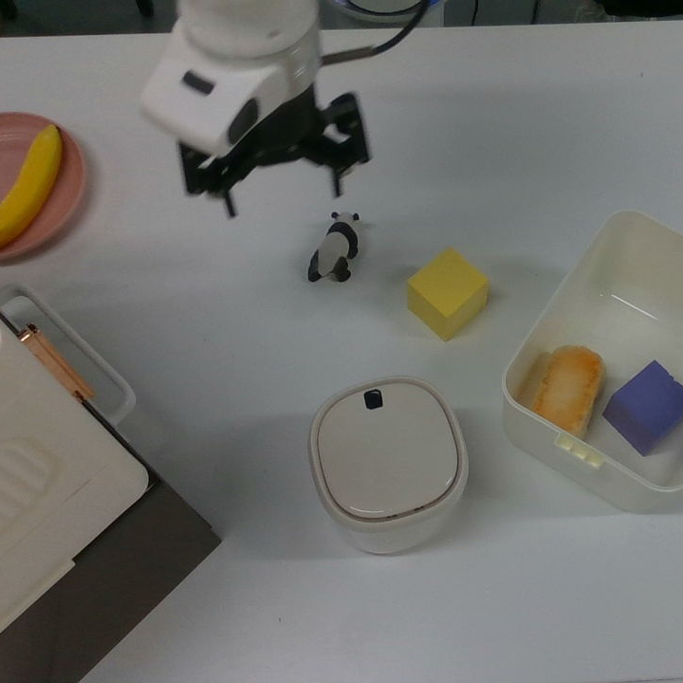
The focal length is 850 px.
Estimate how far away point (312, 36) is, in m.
0.547
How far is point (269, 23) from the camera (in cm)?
50.6
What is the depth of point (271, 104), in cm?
55.5
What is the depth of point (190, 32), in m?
0.518
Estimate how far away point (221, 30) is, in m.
0.504
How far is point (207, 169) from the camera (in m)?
0.682
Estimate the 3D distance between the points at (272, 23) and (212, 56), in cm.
4.5
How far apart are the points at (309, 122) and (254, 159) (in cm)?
5.9
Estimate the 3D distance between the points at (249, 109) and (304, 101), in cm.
6.6
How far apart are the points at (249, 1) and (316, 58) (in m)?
0.090
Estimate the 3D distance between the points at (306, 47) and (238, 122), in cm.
6.6
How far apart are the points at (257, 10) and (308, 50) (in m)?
0.060
